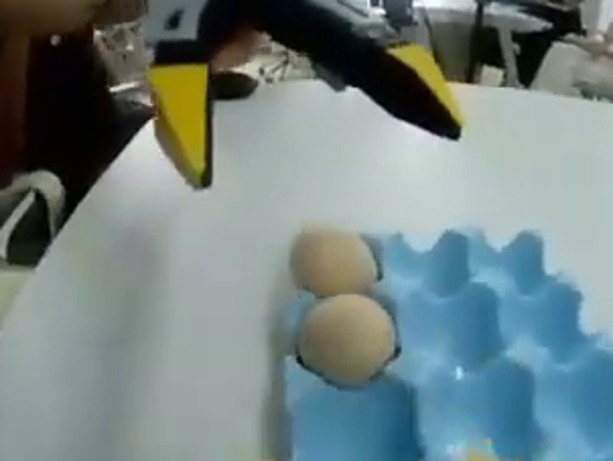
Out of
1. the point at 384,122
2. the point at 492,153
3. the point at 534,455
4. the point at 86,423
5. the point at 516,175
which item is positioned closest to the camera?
the point at 534,455

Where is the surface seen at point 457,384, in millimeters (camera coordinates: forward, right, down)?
(152, 58, 61)

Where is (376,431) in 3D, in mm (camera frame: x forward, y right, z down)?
(140, 24, 72)

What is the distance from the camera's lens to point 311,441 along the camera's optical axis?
13.7 cm

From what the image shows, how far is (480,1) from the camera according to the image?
1.523m

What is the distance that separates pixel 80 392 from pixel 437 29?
218.2 cm

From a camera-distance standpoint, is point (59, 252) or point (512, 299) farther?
point (59, 252)

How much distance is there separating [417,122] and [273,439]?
0.494ft

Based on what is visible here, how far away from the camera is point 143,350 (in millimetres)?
215

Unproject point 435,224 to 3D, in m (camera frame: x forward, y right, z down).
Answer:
(0.293, 0.091, -0.005)

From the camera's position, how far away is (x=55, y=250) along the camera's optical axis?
0.297 metres

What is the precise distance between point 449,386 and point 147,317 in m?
0.172

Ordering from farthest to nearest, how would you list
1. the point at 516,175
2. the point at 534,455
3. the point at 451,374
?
the point at 516,175, the point at 451,374, the point at 534,455

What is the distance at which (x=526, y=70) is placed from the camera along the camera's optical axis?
6.400ft

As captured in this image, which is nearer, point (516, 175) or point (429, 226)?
point (429, 226)

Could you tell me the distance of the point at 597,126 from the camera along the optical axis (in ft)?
1.556

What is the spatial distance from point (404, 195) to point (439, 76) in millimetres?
164

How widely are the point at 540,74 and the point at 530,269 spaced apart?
6.795 ft

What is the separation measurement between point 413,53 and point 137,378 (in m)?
0.205

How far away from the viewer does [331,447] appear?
135mm

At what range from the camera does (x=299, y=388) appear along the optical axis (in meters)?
0.152

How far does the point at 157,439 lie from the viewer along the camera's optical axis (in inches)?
6.69

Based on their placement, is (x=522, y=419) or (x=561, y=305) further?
(x=561, y=305)
